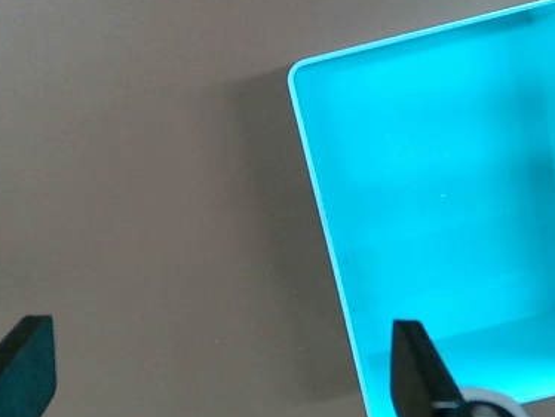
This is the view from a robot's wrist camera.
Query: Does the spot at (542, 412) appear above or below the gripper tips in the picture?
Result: Below
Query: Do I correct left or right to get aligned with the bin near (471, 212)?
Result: Right
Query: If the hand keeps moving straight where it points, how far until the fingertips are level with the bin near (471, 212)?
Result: 37.1 cm
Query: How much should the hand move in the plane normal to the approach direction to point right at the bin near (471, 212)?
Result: 20.8 cm right, then 6.8 cm down
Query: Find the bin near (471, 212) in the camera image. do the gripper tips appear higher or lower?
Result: Lower
